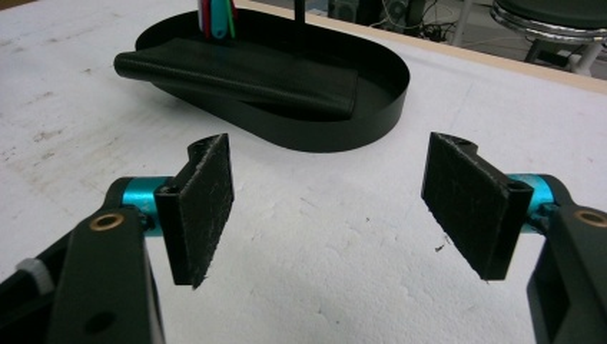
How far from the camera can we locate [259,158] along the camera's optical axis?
9.47 inches

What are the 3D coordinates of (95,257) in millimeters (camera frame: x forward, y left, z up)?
(58, 39, -16)

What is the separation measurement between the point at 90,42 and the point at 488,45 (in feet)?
6.67

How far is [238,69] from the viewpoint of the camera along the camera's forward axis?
25.3 cm

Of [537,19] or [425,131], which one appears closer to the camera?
[425,131]

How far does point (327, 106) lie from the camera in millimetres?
225

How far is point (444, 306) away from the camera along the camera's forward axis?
159mm

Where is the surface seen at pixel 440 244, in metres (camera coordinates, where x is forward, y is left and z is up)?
(0.185, -0.081, -0.043)

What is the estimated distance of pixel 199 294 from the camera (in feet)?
0.55

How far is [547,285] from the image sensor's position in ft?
0.22

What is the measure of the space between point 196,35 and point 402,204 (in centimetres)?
33.7

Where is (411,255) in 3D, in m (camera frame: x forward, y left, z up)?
(0.180, -0.063, -0.049)

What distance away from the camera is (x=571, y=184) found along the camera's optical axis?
0.22 m

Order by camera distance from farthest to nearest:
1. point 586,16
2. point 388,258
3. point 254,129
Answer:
point 586,16, point 254,129, point 388,258

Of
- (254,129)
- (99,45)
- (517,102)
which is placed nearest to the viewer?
(254,129)

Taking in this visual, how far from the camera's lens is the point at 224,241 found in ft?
0.62

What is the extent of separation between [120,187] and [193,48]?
243mm

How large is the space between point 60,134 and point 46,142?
0.01 meters

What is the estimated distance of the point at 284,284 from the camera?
16.9cm

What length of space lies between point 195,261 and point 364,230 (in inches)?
5.13

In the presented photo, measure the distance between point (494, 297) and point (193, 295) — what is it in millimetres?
159

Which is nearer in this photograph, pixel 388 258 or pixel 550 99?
pixel 388 258

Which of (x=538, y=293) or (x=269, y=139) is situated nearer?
(x=538, y=293)
